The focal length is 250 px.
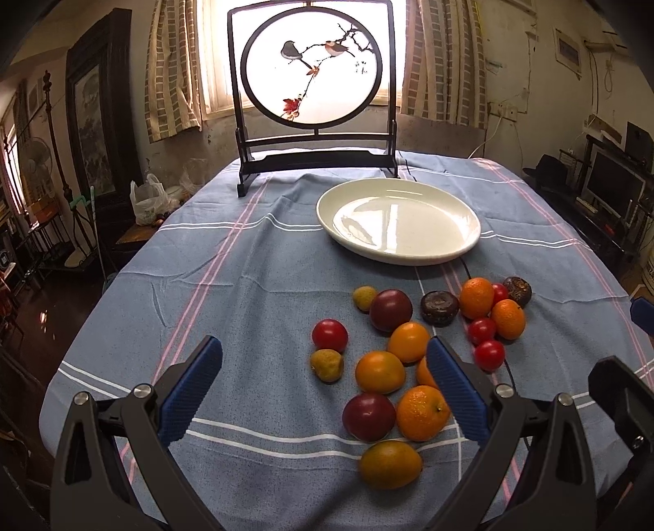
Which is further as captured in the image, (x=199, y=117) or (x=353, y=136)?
(x=199, y=117)

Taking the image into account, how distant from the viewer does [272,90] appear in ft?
1.39

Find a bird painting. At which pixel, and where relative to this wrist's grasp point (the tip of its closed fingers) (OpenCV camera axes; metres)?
[313, 82], offset (-0.021, -0.427, 0.292)

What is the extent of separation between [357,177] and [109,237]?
1.64 meters

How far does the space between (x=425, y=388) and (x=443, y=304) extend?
0.342 feet

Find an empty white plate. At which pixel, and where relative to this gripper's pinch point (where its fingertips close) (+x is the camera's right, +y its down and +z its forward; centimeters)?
(399, 241), offset (10.7, -7.3, 21.1)

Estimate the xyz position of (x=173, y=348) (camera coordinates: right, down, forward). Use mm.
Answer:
(-158, 84, 221)

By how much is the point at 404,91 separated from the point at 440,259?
3.150ft

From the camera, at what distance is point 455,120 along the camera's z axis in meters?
0.86

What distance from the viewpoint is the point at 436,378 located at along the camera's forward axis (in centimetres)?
9.5

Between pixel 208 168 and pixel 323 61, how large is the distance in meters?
1.04

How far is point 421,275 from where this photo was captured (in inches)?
11.69

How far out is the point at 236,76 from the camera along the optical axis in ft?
1.30

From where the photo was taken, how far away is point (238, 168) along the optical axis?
64.0cm

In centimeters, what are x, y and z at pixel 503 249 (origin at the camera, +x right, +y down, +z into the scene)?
(28.6, -3.0, 32.3)

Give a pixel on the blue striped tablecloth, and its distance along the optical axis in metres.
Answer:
(254,262), 0.302 metres

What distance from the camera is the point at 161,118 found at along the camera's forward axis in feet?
2.74

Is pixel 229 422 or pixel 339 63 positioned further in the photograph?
pixel 339 63

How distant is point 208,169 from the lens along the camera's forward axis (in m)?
1.21

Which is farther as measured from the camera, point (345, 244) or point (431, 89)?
point (431, 89)
